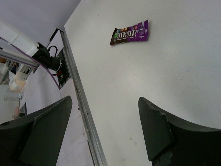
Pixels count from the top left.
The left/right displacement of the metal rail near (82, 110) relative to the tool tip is four inches to the left.
